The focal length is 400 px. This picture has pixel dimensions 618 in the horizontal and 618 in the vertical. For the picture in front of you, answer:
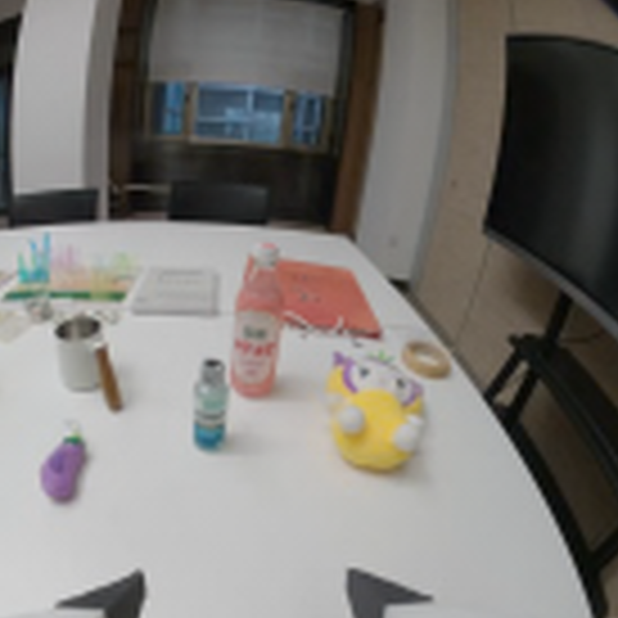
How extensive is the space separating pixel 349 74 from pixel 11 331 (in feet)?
15.13

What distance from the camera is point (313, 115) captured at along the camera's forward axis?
455.3 centimetres

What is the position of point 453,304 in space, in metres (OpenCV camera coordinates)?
(1.005, -0.068, 2.622)

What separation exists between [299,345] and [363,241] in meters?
3.04

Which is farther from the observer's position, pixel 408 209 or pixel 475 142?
pixel 408 209

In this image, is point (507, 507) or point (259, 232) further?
point (259, 232)

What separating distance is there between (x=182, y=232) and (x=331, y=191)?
4.09 meters

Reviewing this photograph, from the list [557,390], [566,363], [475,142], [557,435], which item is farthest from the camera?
[475,142]

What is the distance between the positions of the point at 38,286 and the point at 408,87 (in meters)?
2.84

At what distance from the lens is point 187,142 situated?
449.8 cm

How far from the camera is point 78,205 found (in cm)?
150.8

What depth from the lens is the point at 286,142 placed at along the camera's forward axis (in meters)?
4.68

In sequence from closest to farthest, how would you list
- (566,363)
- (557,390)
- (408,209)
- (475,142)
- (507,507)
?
1. (507,507)
2. (557,390)
3. (566,363)
4. (475,142)
5. (408,209)

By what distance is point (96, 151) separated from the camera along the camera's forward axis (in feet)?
8.66

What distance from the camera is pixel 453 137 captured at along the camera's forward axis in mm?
2594

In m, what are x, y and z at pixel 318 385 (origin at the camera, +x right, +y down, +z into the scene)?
(0.016, 0.121, 0.620)

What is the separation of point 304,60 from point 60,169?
3.25 metres

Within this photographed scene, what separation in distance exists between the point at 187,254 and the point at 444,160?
2.43m

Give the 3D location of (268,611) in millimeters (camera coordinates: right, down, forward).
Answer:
(-25, 268, 277)

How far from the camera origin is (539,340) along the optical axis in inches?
53.98

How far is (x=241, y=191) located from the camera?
1.85m

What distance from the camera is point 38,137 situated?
227.5 centimetres
